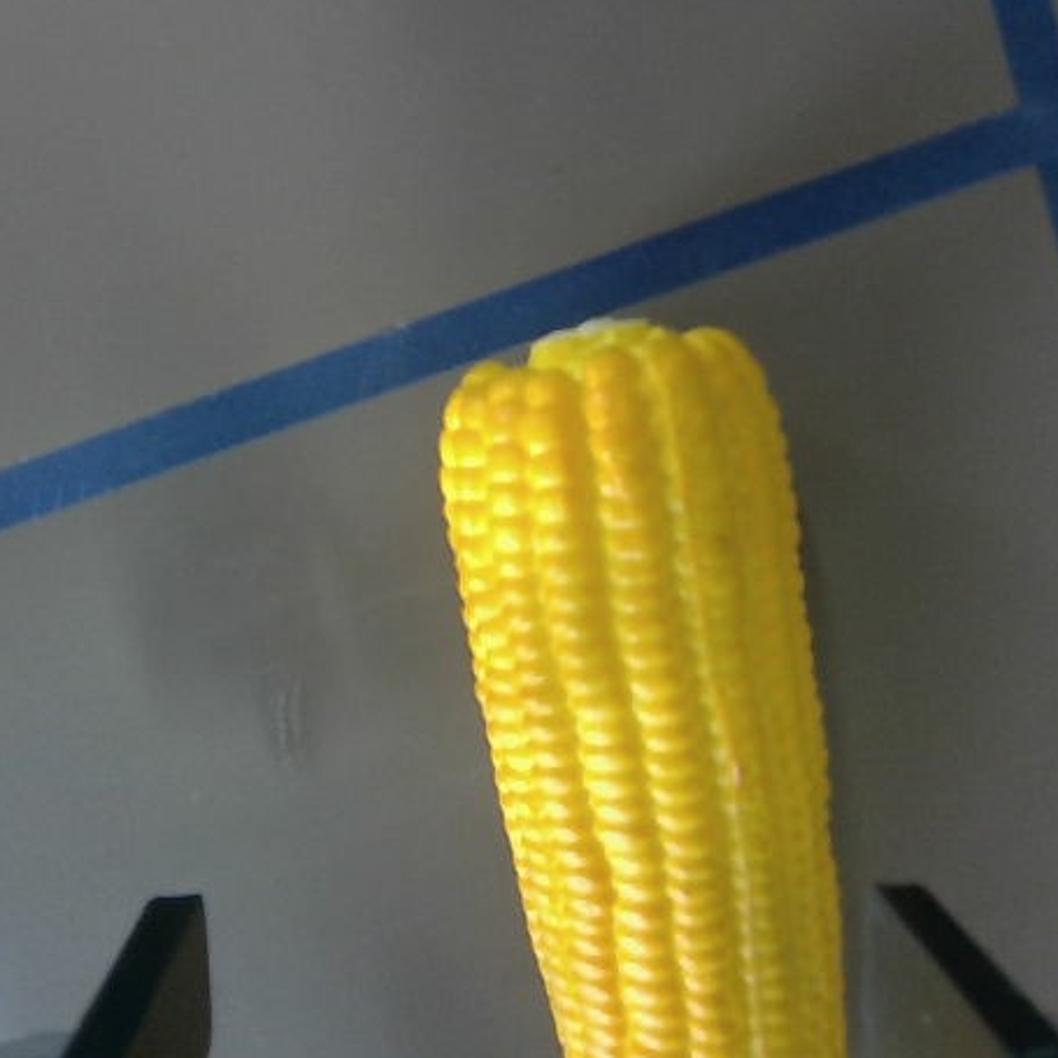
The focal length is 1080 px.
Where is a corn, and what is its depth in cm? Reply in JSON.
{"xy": [615, 468], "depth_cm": 15.2}
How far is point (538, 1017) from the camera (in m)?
0.207
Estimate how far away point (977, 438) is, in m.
0.191
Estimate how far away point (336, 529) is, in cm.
19.3
